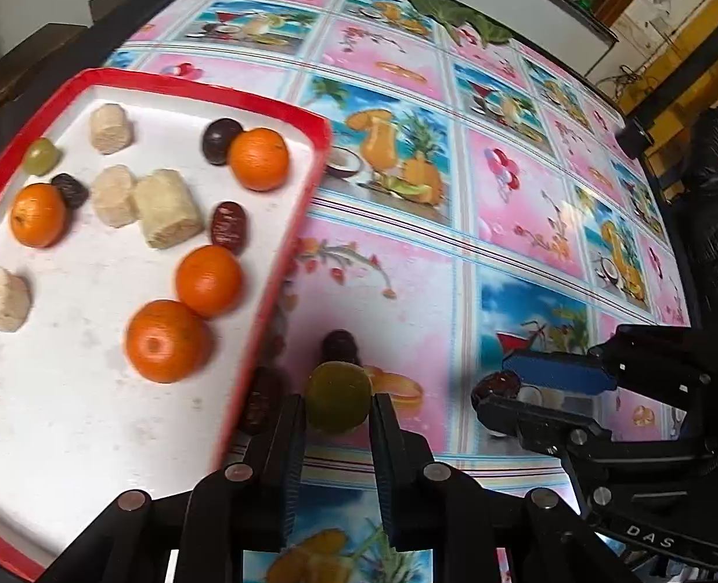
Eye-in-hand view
Query: How far from the camera would you say pixel (118, 359) is?
Result: ~14.5 centimeters
Query: Camera distance of the red-rimmed white plastic tray @ (290, 233)?
Result: ~18.3 centimeters
Query: Is distance camera to pixel (444, 488) smaller than 5 centimeters?
Result: No
